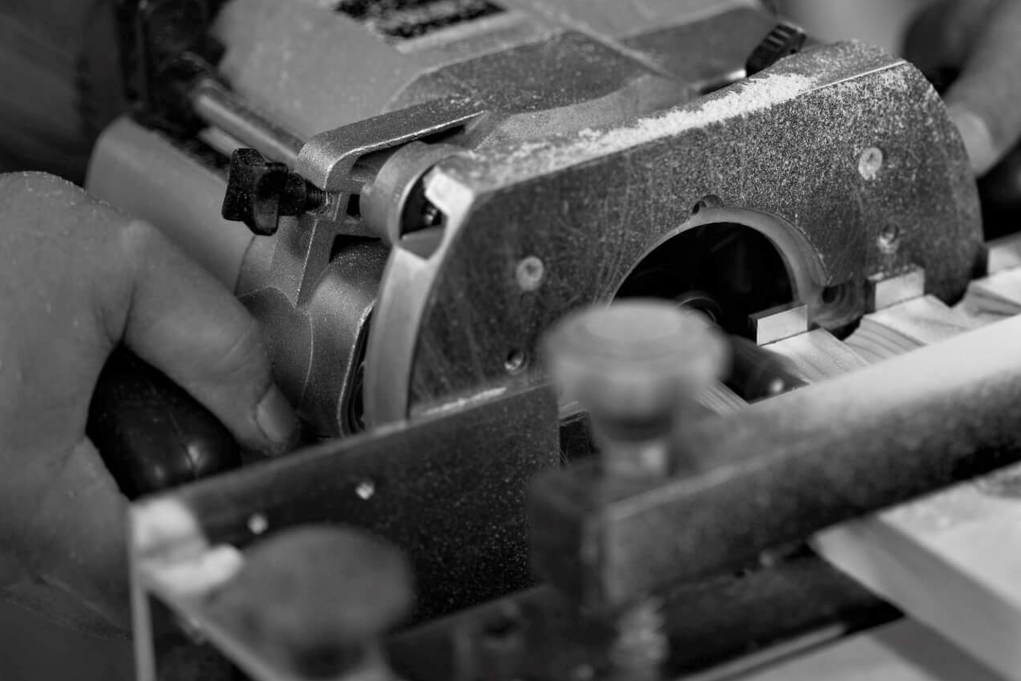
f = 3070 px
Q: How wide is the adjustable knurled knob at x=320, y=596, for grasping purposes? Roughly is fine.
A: The real width of the adjustable knurled knob at x=320, y=596 is roughly 4 centimetres.
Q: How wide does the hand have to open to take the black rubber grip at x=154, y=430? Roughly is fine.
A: To fit around the black rubber grip at x=154, y=430, the fingers should spread 4 centimetres.
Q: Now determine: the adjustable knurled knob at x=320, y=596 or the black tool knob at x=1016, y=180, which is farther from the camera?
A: Of the adjustable knurled knob at x=320, y=596 and the black tool knob at x=1016, y=180, the one sitting further away is the black tool knob.
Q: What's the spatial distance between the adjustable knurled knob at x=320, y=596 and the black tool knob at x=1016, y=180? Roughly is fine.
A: In the real scene, the adjustable knurled knob at x=320, y=596 and the black tool knob at x=1016, y=180 are separated by 41 centimetres, point to point.
